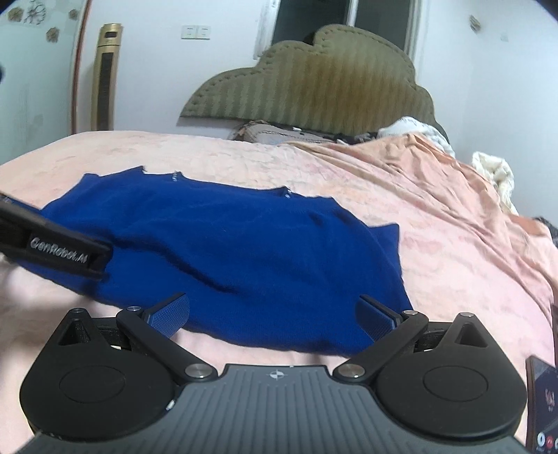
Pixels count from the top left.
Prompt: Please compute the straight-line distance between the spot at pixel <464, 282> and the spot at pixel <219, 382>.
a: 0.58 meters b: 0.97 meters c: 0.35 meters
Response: c

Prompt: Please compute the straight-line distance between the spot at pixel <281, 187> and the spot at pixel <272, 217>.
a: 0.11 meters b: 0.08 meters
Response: a

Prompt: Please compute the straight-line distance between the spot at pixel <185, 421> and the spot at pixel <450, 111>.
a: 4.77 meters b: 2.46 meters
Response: b

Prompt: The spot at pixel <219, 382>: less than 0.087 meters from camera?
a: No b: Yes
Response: b

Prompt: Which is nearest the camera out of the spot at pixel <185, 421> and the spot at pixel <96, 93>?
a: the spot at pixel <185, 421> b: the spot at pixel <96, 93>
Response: a

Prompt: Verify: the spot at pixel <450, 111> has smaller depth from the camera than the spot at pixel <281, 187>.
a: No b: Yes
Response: a

